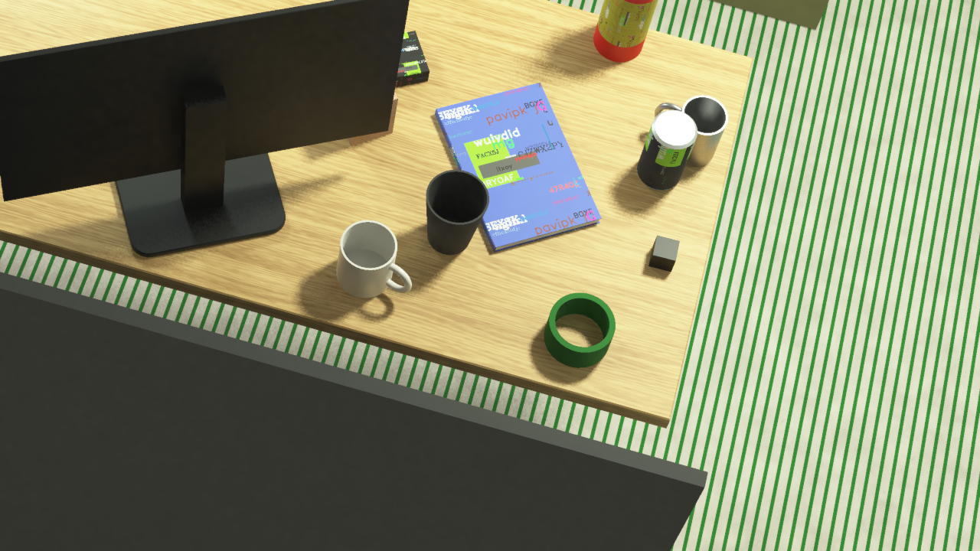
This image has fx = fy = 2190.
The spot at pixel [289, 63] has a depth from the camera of 2.85 m.
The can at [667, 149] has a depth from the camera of 3.09 m.
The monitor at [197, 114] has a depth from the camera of 2.85 m.
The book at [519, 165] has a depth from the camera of 3.16 m.
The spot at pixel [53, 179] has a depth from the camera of 2.93 m.
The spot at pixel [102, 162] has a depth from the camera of 2.93 m.
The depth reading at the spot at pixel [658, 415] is 3.02 m.
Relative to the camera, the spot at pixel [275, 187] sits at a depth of 3.10 m.
